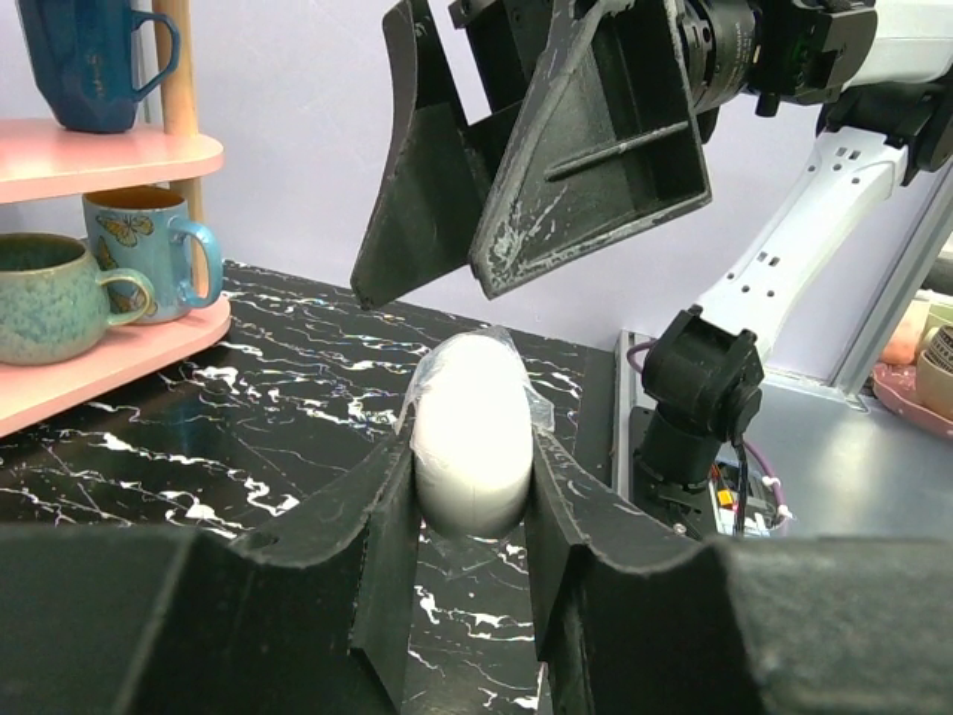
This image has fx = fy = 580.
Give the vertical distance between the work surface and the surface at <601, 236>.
About 27.8 centimetres.

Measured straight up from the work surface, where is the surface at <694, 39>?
About 33.4 centimetres.

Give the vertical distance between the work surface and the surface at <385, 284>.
About 23.9 centimetres.

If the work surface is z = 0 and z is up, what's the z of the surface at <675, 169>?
About 29.6 centimetres.

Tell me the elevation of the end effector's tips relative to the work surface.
About 23.2 centimetres.

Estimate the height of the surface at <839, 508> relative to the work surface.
About 0.0 centimetres.

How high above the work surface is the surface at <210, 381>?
About 0.0 centimetres.

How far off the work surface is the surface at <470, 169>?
About 27.5 centimetres.

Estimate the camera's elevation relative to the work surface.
About 32.0 centimetres.

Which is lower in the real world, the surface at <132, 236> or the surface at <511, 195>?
The surface at <132, 236>.

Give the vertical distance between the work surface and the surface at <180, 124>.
About 20.6 centimetres.

